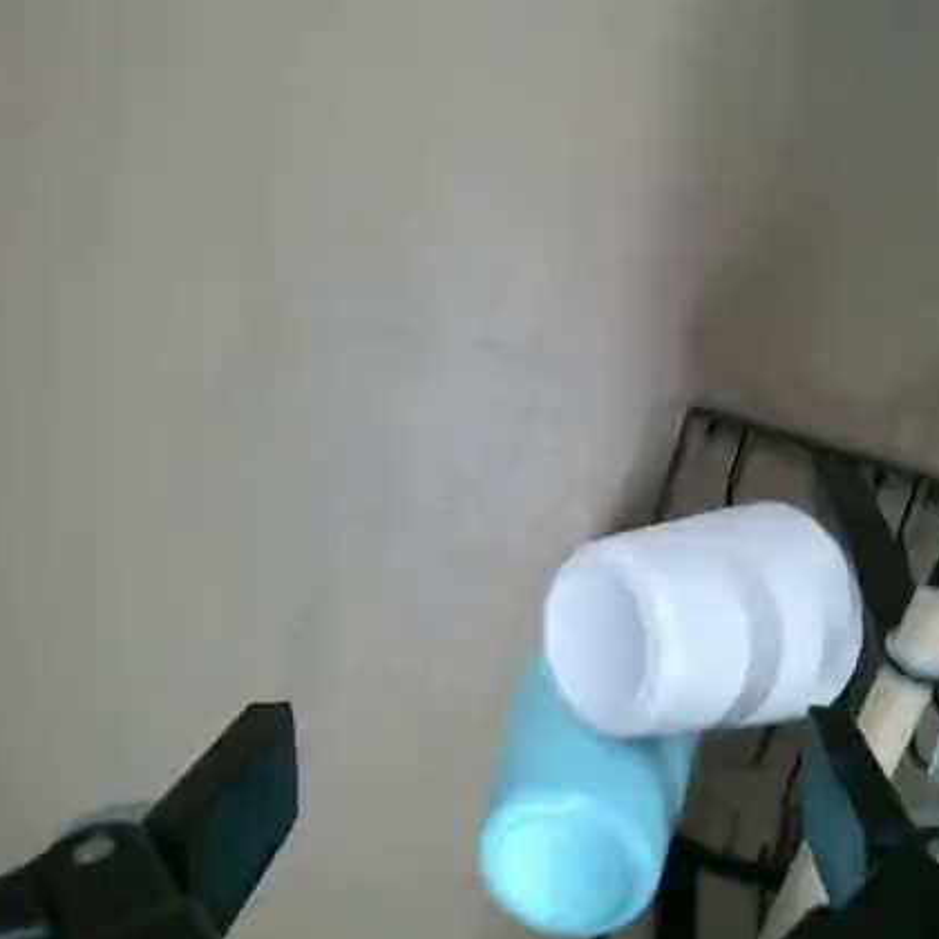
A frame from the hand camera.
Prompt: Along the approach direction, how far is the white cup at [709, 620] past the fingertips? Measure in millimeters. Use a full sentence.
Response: The approach depth from the fingertips to the white cup at [709, 620] is about 93mm.

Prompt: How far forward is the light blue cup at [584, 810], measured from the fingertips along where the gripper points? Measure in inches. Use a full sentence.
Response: Looking down the gripper's axis, the fingertips are behind the light blue cup at [584, 810] by 3.5in.

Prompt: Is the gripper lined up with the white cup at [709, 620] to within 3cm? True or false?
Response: False

